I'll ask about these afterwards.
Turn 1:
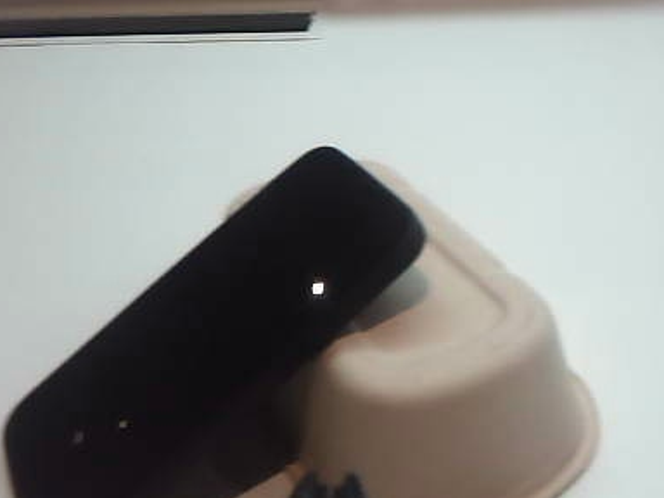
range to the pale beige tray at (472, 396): 25 centimeters
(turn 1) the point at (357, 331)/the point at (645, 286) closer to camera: the point at (357, 331)
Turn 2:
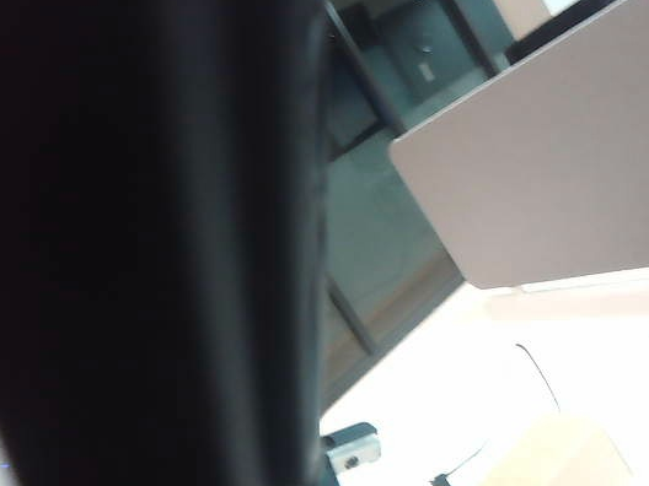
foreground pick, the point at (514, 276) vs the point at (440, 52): the point at (514, 276)
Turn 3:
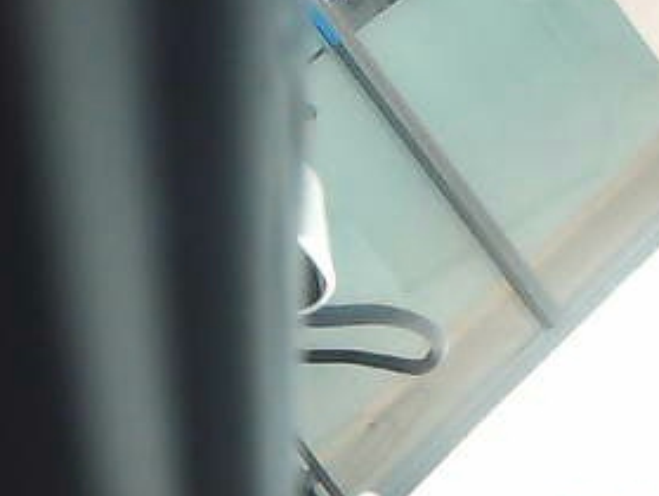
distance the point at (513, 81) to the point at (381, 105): 50 centimeters
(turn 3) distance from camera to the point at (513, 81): 384 centimeters
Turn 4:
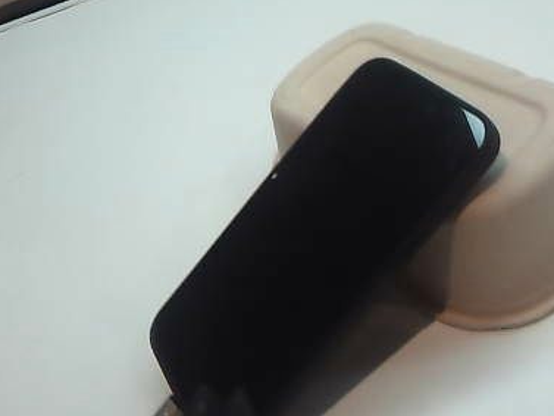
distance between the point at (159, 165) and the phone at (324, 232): 19 centimeters
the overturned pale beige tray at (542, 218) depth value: 25 centimeters
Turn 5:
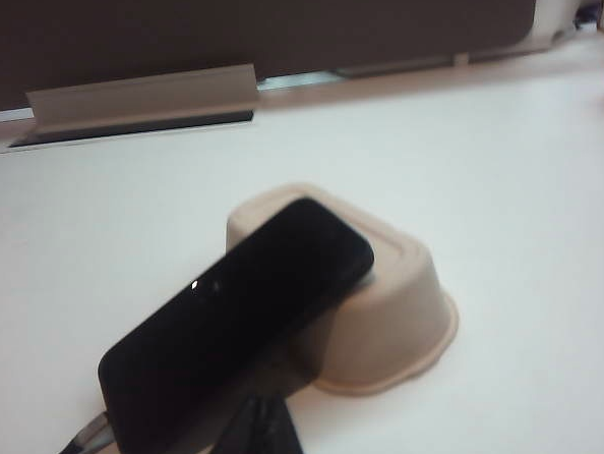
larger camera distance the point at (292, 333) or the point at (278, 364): the point at (278, 364)
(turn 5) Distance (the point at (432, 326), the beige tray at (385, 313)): 4 centimeters
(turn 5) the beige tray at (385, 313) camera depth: 26 centimeters
